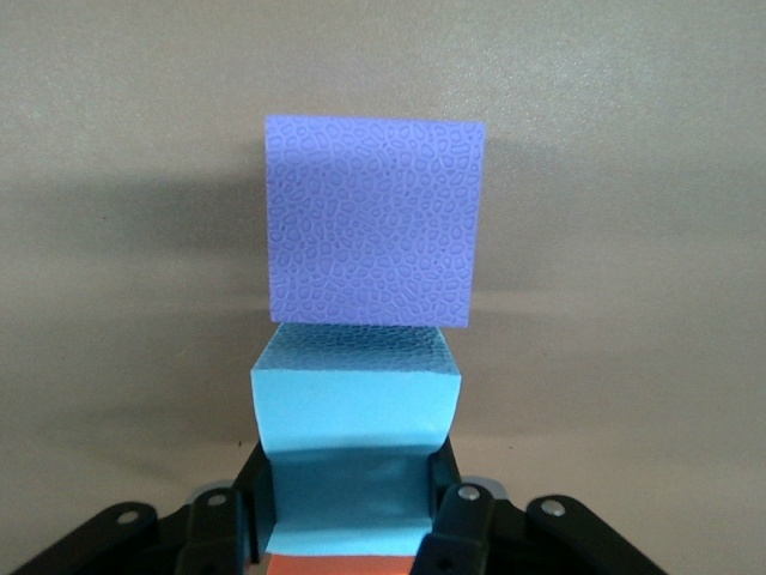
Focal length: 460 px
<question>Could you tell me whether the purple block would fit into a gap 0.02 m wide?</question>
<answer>No.</answer>
